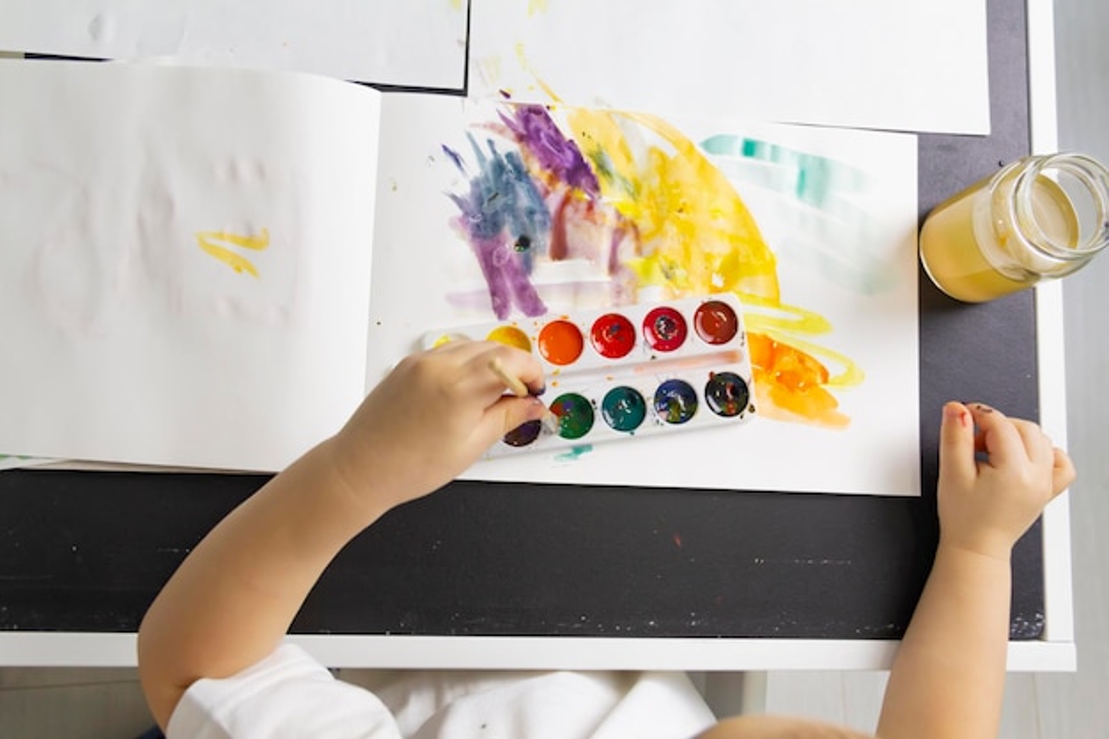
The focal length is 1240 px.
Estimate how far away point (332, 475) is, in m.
0.58
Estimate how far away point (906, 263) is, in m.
0.70
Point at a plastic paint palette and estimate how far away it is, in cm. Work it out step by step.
Location: (628, 369)
Opposite edges: (426, 344), (748, 362)
Size in the image = √((748 - 426)² + (362 - 344)²) = 323 px
True size ≈ 17.5 cm
Depth = focal length × true size / size in the image = 1240 × 17.5 / 323 = 67.2 cm
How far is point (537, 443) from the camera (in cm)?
66.1
